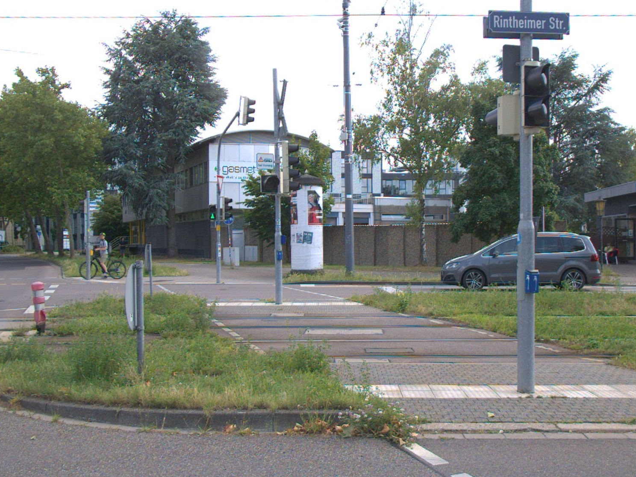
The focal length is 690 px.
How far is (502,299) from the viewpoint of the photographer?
14.8 metres

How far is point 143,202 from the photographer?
53.6 metres

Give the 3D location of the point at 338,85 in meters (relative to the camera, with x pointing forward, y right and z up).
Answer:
(26.19, 0.77, 5.55)

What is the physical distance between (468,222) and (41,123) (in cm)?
3072

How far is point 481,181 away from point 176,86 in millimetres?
27065

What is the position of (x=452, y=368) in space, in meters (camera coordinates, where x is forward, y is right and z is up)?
(7.78, 1.53, -1.40)

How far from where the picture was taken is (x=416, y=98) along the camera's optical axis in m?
37.3

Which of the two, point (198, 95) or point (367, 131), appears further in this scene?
point (198, 95)

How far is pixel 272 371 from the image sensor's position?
6887 mm

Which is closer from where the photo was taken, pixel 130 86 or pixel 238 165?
pixel 130 86

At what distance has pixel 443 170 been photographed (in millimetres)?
33891

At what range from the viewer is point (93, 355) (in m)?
6.74

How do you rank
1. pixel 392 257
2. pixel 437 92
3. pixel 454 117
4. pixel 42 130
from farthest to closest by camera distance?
pixel 42 130, pixel 392 257, pixel 437 92, pixel 454 117

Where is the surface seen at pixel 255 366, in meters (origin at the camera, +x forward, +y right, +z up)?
(7.29, -0.66, -1.28)

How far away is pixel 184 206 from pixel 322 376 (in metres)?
54.0

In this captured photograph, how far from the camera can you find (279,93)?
16089 mm

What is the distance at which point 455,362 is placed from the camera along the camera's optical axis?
824 cm

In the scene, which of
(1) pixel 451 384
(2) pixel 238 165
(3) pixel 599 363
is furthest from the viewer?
(2) pixel 238 165

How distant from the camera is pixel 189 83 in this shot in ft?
171

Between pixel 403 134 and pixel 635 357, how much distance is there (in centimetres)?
2908

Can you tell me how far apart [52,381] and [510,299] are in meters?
10.9

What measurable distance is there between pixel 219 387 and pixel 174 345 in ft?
12.5

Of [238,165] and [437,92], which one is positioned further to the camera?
[238,165]
